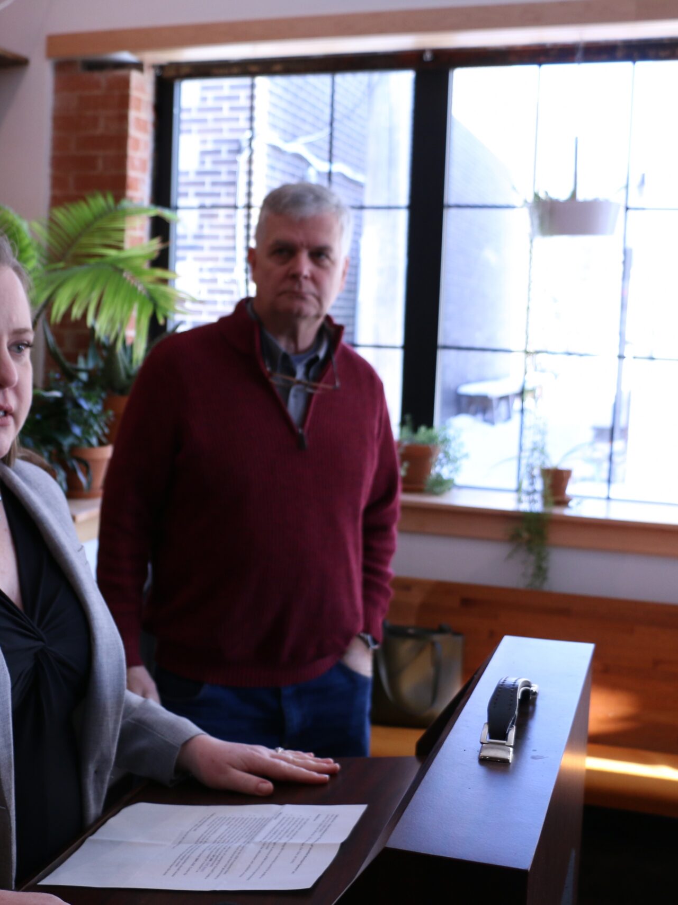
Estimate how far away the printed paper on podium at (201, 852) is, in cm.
121.8
